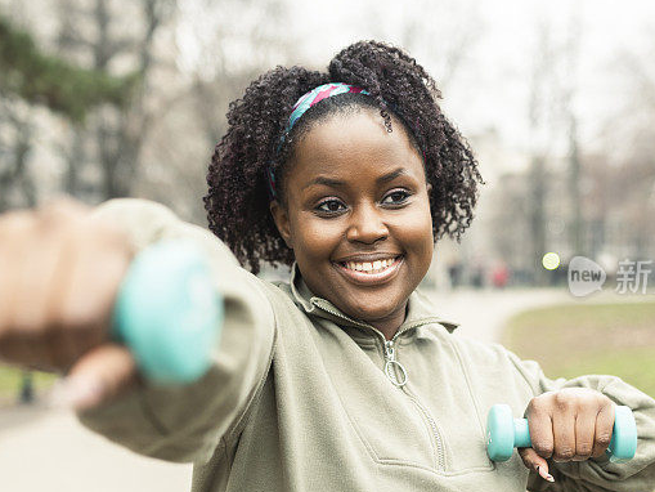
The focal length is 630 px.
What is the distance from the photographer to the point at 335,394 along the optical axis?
135 cm

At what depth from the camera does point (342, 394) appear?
4.55ft

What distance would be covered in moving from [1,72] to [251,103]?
8.46m

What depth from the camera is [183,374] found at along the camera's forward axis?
0.69 metres

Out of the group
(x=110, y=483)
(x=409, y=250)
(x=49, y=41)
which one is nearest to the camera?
(x=409, y=250)

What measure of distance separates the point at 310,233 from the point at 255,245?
501 mm

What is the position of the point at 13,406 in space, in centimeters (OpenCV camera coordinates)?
(-446, 228, 900)

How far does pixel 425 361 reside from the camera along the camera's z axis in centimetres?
161

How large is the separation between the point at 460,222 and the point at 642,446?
91cm

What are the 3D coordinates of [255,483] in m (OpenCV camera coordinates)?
(-0.15, 0.50, 1.32)

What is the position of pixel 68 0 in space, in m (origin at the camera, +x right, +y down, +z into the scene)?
(-7.51, -7.10, 18.91)

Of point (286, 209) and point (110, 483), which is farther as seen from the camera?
point (110, 483)

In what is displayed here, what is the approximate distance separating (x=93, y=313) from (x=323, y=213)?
2.96 ft

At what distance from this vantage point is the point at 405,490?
4.31 feet

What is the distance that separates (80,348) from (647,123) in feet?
101

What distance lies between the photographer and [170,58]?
2055cm

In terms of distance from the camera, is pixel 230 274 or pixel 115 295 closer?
pixel 115 295

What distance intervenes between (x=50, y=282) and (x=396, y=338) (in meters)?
1.06

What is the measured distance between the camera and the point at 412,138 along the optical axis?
5.44 ft

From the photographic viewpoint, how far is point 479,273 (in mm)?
32337

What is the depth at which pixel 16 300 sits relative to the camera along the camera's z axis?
0.66 m

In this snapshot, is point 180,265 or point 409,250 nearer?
point 180,265

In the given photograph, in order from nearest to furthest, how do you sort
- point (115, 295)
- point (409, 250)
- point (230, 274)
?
point (115, 295) < point (230, 274) < point (409, 250)
